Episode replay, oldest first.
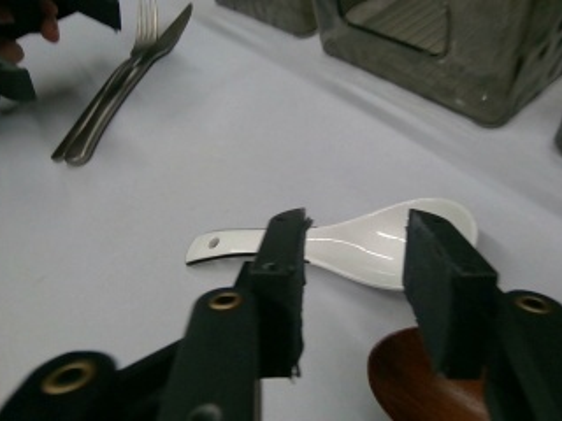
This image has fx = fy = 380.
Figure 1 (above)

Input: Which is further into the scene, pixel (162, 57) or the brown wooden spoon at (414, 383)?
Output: Pixel (162, 57).
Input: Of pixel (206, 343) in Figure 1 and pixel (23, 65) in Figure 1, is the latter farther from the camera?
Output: Yes.
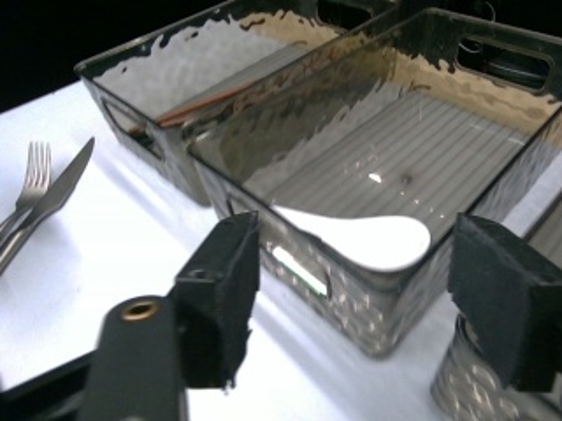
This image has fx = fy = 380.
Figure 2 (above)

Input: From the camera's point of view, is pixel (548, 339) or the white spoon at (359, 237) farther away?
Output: The white spoon at (359, 237).
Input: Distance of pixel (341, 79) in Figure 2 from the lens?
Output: Approximately 301 mm.
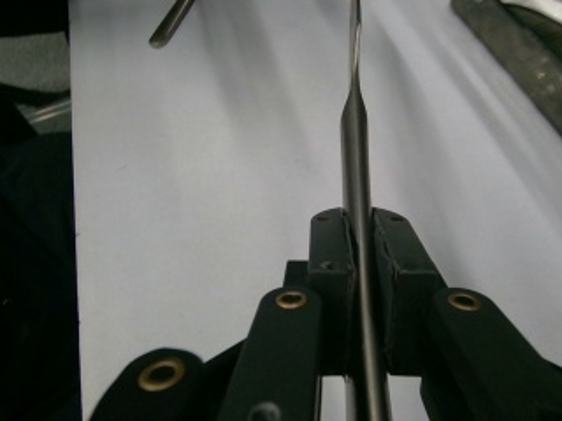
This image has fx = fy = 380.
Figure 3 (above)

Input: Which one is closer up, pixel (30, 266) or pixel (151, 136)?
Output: Pixel (151, 136).
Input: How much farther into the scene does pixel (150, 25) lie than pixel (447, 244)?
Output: Approximately 131 mm.
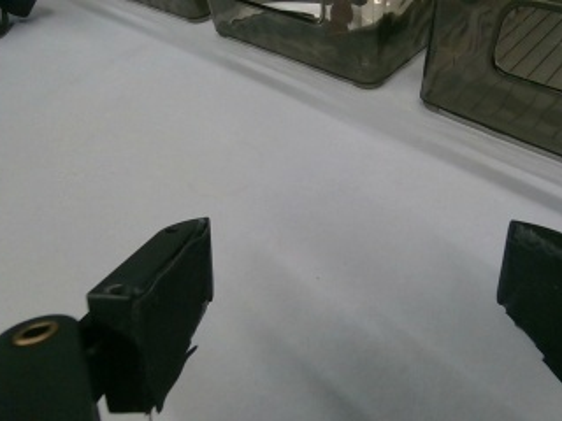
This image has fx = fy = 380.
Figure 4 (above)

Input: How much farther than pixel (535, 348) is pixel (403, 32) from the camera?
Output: Approximately 97 mm.
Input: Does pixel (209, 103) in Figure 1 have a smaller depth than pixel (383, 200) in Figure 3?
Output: No.
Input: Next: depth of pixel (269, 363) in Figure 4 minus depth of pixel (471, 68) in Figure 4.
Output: Approximately -42 mm.
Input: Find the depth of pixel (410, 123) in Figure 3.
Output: Approximately 206 mm.
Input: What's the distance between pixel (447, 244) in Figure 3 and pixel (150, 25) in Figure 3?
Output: Approximately 270 mm.
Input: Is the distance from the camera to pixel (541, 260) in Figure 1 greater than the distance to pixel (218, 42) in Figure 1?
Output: No.
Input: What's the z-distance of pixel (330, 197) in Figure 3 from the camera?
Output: Approximately 196 mm.
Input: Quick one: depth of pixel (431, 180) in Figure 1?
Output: Approximately 182 mm.
